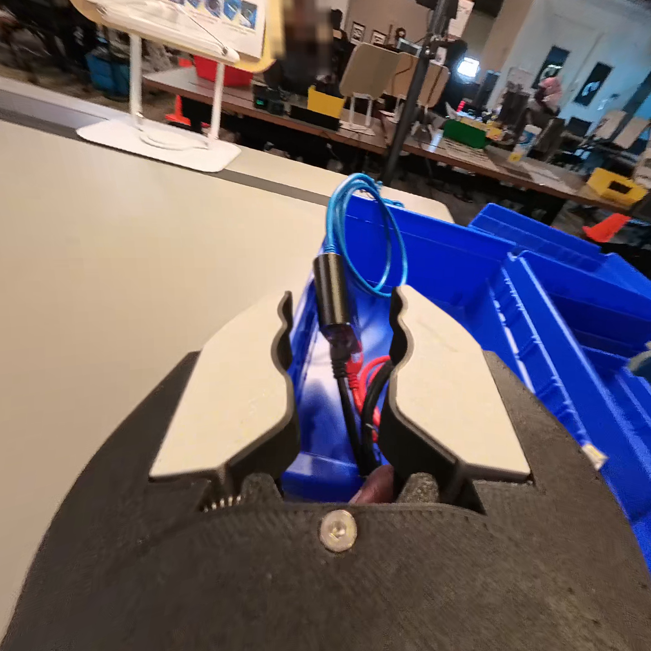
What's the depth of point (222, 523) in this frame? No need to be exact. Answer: approx. 0.05 meters
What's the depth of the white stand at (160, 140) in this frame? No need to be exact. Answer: approx. 0.58 meters
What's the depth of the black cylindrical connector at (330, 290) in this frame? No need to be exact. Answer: approx. 0.19 meters
